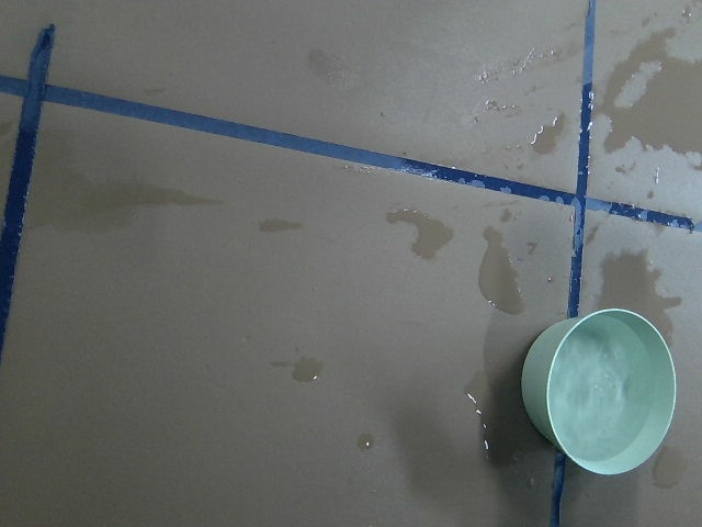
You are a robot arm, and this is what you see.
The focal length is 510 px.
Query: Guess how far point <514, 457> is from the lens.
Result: Roughly 39.0cm
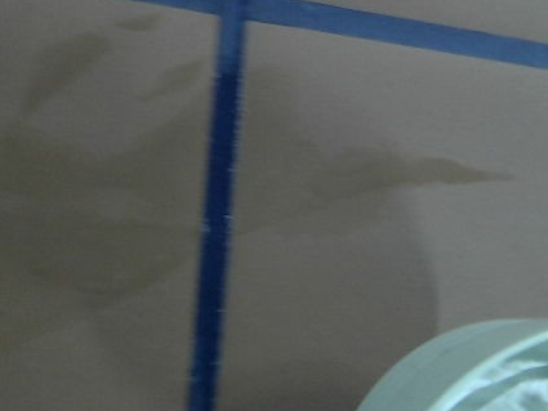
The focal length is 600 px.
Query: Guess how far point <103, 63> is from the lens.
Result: Roughly 20.3cm
